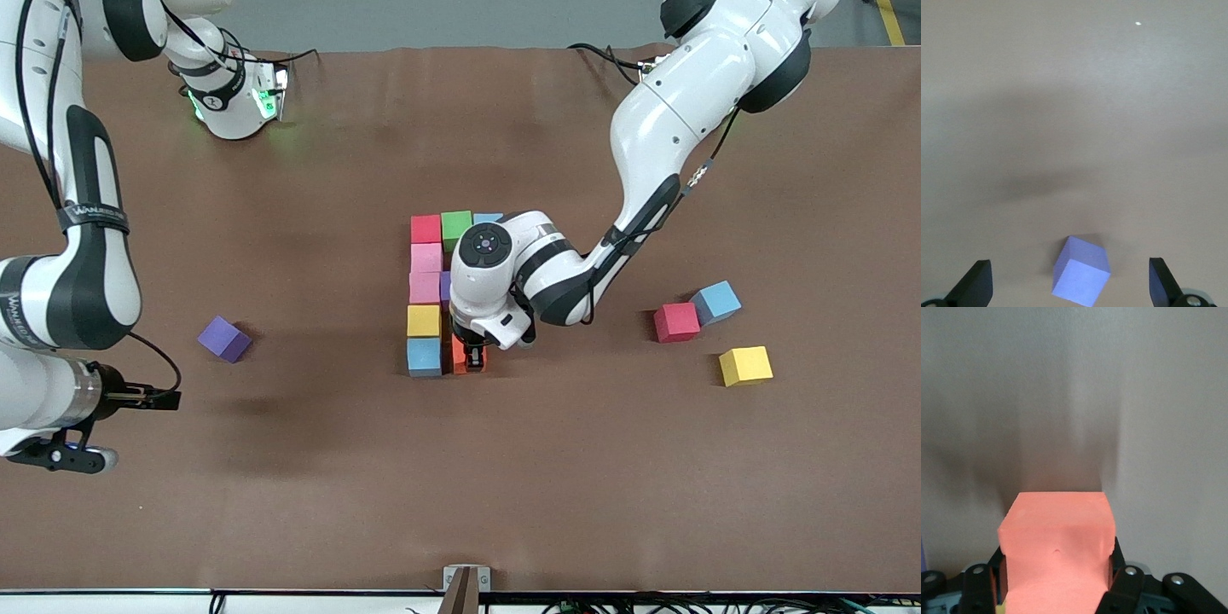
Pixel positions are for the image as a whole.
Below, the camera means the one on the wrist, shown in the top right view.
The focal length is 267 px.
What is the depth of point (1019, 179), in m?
0.369
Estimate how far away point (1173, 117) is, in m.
0.356
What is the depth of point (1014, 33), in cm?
31.8
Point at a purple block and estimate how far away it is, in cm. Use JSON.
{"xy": [1081, 270], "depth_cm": 34.7}
